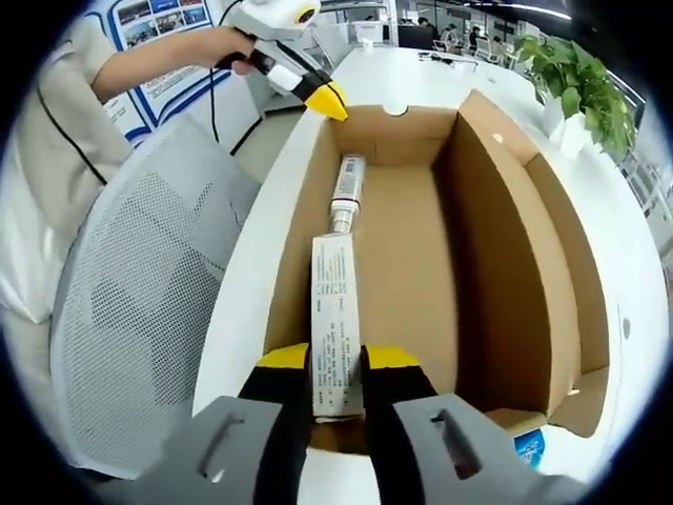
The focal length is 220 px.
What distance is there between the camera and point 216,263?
261 millimetres

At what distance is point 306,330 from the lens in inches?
5.65

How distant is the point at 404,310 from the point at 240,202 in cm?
24.7

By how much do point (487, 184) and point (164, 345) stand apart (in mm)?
369

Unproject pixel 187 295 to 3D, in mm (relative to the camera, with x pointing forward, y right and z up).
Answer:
(225, -185, -57)

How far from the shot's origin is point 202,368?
0.559ft

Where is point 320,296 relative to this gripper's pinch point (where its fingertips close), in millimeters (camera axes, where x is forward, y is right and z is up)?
(3, -21, 27)

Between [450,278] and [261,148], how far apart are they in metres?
2.083

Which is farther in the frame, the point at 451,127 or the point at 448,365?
the point at 451,127

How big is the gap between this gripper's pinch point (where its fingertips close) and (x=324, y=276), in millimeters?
44

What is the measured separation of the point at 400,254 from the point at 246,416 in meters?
0.186

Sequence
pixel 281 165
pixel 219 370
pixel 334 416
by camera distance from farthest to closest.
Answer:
pixel 281 165 > pixel 219 370 > pixel 334 416

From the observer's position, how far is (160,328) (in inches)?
7.17

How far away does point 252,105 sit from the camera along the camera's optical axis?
189.6 cm

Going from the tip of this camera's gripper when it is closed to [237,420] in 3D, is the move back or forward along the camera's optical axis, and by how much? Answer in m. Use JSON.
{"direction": "back", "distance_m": 0.081}

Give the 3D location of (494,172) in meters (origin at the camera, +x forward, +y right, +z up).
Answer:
(0.140, 0.129, 0.063)

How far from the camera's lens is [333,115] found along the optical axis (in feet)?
0.683

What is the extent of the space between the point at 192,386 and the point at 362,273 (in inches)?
9.76

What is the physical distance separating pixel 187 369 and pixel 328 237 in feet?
0.780

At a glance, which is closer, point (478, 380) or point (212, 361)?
point (478, 380)

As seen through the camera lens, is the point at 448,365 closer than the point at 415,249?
Yes

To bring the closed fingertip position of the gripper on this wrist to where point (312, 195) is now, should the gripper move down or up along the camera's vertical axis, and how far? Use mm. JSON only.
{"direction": "up", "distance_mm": 98}

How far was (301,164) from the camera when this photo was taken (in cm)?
30.6

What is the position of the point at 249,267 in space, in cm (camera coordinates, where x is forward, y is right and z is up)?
(22.6, -9.4, -2.1)

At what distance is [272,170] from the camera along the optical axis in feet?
1.013

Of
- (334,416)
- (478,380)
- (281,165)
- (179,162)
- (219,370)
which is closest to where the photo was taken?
(334,416)

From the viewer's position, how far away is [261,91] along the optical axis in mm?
1938
